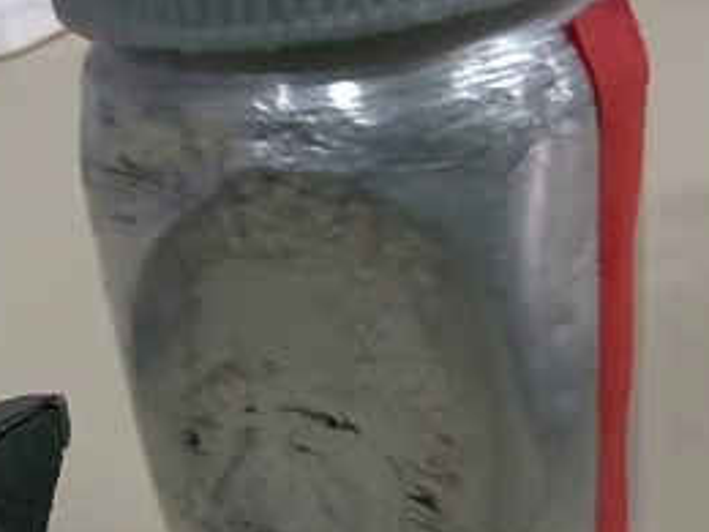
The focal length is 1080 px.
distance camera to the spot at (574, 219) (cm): 8.7
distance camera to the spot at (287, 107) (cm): 8.0
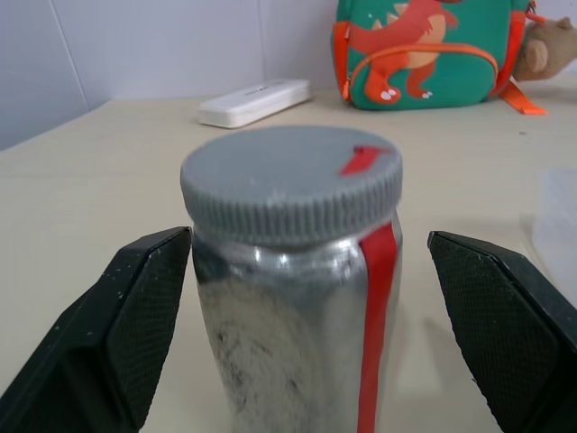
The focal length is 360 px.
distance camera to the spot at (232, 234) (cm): 7.4
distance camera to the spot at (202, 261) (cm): 8.1
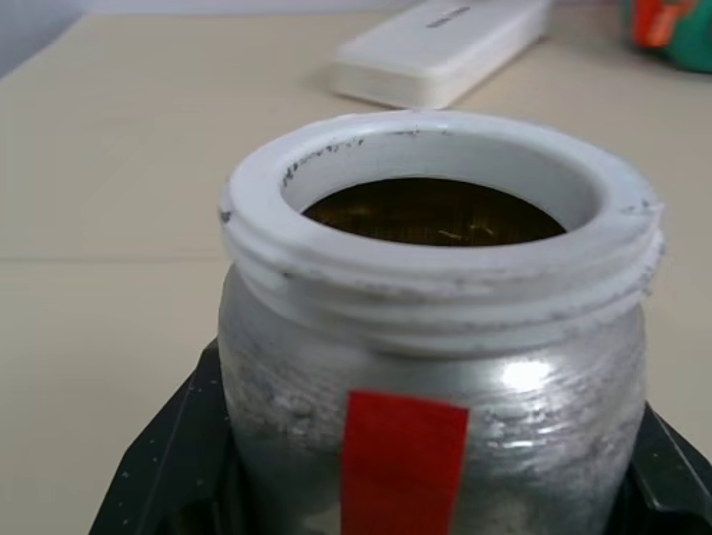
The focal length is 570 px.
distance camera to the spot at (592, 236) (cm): 5.5
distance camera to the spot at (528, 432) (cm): 5.2
